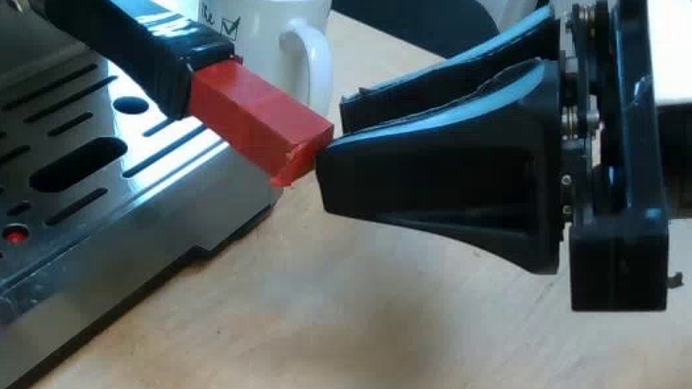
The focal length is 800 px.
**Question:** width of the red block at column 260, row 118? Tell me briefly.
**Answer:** Maybe 2.5 centimetres.

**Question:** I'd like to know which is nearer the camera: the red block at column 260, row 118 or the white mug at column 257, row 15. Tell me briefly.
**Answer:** The red block, by the look of it.

